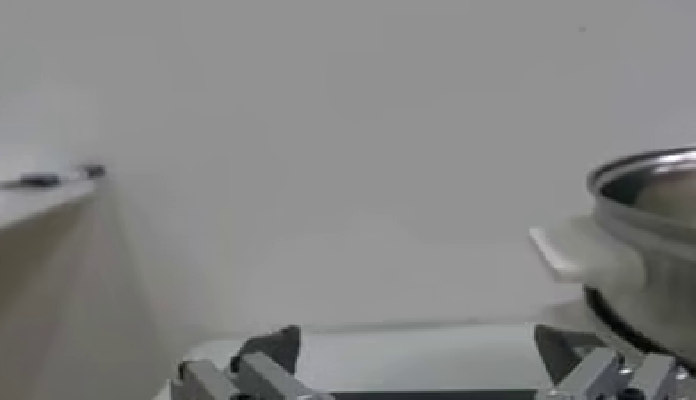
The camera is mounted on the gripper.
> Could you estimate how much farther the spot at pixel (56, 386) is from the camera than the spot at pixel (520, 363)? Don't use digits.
Eighteen centimetres.
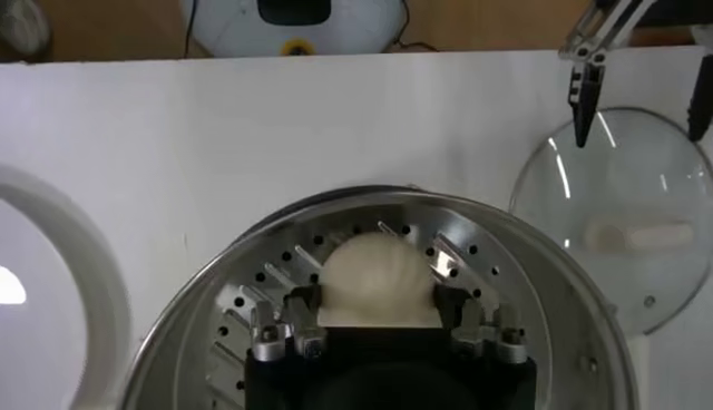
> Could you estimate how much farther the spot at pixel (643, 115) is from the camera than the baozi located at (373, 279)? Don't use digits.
Twenty-one centimetres.
